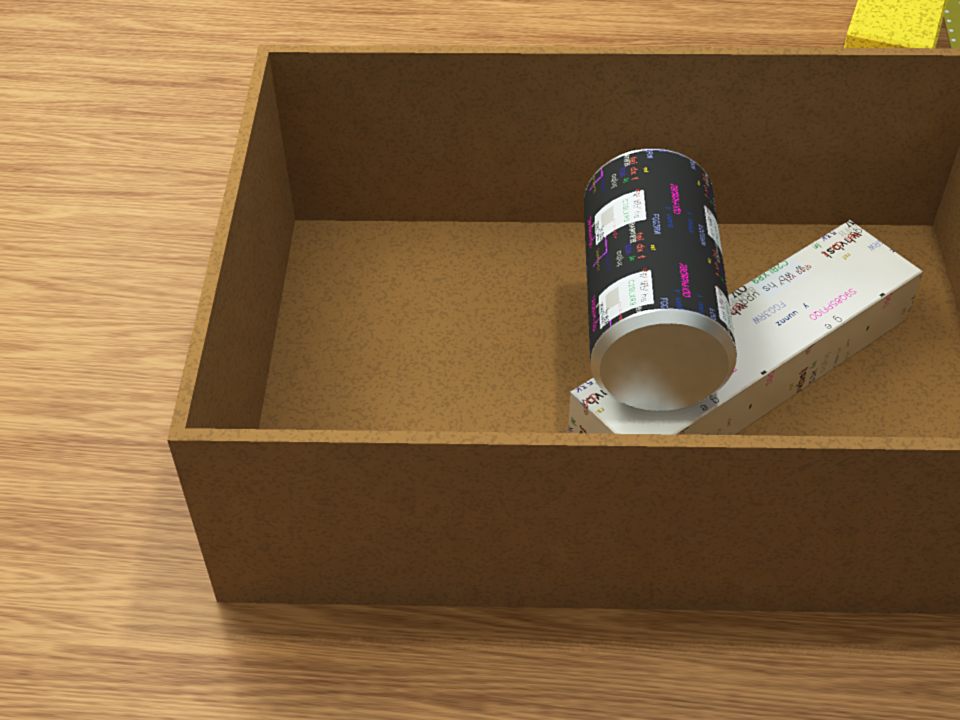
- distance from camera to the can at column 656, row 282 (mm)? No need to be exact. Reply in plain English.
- Maybe 589 millimetres.
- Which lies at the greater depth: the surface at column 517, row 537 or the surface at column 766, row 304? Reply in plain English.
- The surface at column 766, row 304 is the more distant one.
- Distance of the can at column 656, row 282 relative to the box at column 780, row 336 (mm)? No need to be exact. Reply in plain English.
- Around 99 millimetres.
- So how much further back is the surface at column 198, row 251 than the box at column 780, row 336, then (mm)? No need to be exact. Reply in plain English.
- Around 103 millimetres deeper.
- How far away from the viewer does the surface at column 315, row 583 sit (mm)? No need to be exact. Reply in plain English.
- Somewhere near 589 millimetres.
